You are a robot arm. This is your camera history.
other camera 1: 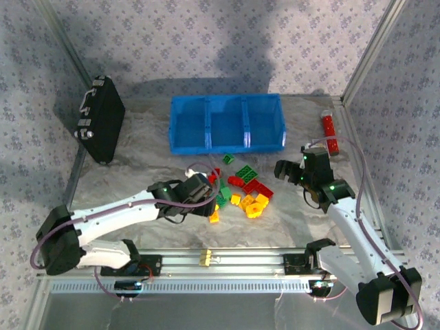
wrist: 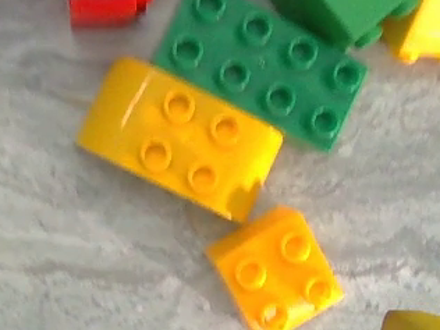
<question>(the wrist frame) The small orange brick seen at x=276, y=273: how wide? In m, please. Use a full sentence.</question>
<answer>To grasp the small orange brick seen at x=276, y=273, the gripper must open about 0.032 m.</answer>
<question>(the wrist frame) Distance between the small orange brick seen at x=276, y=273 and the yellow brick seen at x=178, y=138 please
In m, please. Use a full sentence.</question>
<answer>The straight-line distance between the small orange brick seen at x=276, y=273 and the yellow brick seen at x=178, y=138 is 0.052 m.</answer>
